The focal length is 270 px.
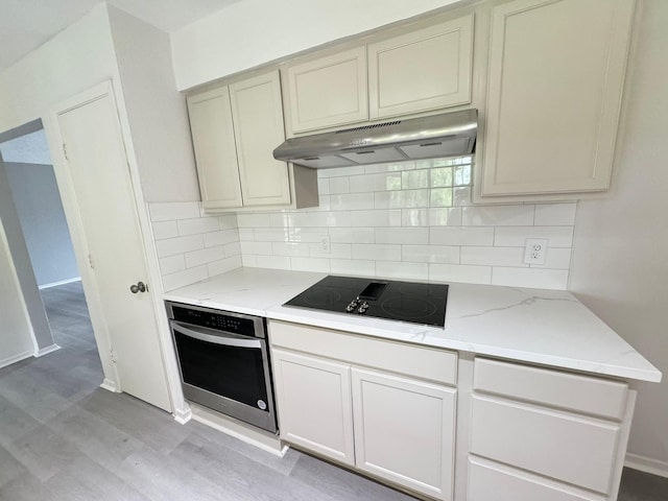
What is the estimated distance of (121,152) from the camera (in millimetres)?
1602

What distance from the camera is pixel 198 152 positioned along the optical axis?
6.10ft

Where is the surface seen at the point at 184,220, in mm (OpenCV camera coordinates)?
(-1010, -201, 1837)

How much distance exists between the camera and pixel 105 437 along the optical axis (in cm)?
180

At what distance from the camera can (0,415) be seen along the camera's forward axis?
6.70ft

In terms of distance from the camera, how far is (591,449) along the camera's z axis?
2.97 feet

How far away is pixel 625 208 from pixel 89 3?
286cm

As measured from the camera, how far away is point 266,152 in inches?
63.1

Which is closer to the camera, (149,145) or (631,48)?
(631,48)

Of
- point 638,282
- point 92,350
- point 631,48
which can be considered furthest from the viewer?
point 92,350

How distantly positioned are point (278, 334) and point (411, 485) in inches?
36.7

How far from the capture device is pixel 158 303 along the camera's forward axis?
1.76 metres

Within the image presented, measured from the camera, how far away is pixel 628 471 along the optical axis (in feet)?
4.64

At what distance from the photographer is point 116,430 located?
185 cm

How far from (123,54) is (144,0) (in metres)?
0.30

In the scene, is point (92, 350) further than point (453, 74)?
Yes

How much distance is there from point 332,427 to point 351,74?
1.76 meters

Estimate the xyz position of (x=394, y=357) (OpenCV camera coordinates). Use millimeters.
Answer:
(254, 453, 1153)

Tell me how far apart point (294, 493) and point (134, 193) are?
189 cm

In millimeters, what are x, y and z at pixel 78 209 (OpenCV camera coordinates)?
(-1821, -294, 1944)

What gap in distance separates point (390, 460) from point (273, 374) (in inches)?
27.6

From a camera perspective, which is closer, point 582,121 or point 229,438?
point 582,121

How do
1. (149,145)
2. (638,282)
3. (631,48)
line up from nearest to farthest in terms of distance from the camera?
(631,48), (638,282), (149,145)
